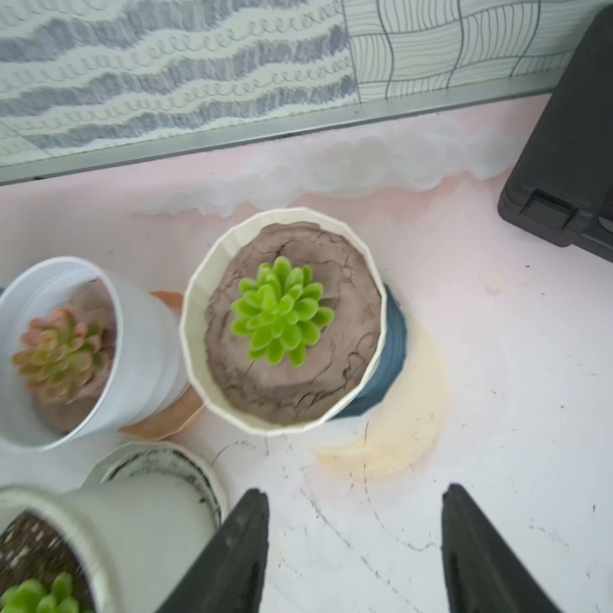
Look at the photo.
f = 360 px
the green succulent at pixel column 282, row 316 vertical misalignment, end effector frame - down by 2 cm
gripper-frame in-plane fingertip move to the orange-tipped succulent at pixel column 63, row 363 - left by 21 cm, down by 7 cm
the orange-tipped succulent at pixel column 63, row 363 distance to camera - 26 cm
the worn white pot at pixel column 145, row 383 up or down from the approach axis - down
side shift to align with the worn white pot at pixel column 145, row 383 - left by 16 cm
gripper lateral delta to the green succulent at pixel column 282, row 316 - left by 4 cm
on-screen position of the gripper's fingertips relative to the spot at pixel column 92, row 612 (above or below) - above
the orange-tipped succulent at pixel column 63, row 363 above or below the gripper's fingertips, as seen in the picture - above
